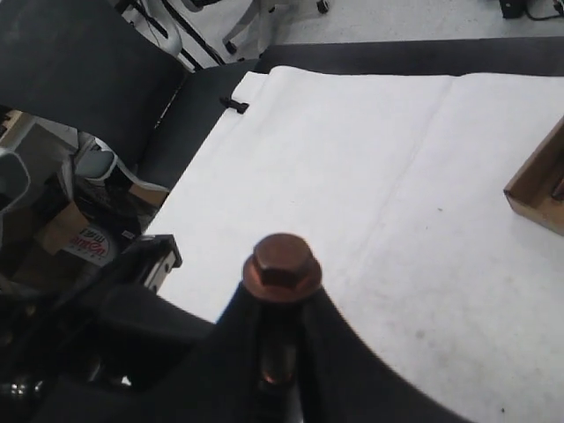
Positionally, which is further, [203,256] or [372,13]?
[372,13]

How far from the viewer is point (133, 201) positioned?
203.5 cm

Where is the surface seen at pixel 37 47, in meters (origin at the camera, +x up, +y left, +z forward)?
(0.449, 0.759, 1.346)

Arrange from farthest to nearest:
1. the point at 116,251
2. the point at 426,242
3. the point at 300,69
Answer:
the point at 116,251 → the point at 300,69 → the point at 426,242

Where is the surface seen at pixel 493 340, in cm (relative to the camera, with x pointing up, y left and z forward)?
(-12.5, -17.8, 37.2)

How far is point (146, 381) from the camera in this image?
0.524 ft

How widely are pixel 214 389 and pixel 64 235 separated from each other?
2.03 metres

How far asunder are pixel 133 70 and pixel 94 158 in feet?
1.49

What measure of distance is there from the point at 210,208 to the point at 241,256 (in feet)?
0.40

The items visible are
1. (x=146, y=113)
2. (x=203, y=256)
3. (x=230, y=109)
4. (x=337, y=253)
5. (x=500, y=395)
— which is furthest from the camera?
(x=146, y=113)

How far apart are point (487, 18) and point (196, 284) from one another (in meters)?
1.44

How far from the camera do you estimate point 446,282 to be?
1.372 ft

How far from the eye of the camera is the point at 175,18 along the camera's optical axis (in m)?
1.92

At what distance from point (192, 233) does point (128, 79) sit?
3.339 ft

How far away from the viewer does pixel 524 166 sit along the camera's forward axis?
390mm

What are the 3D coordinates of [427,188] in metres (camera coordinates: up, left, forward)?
(0.006, -0.158, 0.479)

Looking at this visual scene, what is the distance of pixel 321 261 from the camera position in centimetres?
51.1

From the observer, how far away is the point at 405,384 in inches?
2.85

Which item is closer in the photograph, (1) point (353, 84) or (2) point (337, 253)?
(2) point (337, 253)

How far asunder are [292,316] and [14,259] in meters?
2.12

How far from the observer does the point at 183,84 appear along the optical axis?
5.395ft

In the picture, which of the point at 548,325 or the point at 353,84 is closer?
the point at 548,325

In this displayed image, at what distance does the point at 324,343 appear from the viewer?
0.09 m
